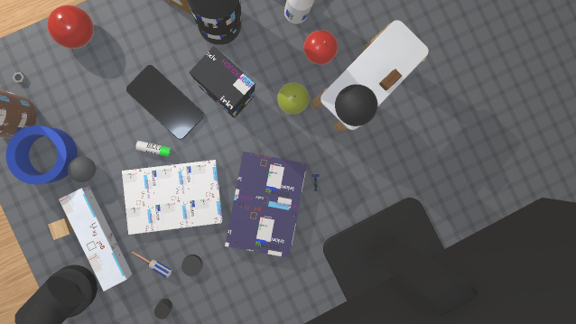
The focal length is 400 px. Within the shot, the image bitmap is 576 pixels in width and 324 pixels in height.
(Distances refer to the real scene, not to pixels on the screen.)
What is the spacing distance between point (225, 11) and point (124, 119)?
31.4cm

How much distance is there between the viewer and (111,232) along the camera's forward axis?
0.775 meters

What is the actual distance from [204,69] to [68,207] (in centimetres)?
37.1

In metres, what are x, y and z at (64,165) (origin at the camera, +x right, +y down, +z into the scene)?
(-0.410, 0.007, 0.722)

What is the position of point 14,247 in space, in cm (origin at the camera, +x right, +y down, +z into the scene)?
(-106.4, 33.4, 154.2)

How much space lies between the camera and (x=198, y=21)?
678 millimetres

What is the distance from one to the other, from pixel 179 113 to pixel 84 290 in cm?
37.1

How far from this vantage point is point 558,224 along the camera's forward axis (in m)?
0.636

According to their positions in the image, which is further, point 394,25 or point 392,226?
point 392,226

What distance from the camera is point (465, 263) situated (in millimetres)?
651

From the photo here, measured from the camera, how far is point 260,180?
77.9 centimetres

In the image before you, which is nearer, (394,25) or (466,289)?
(466,289)

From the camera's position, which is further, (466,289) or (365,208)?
(365,208)

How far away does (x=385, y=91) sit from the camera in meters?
0.683

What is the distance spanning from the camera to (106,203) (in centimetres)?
77.6

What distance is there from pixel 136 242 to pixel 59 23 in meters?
0.429

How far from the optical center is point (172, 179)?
772mm

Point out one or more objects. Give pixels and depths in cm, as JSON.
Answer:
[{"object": "cap", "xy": [191, 264], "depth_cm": 78.1}, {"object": "box", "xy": [223, 81], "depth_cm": 63.8}, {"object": "ball", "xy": [356, 105], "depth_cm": 61.2}]
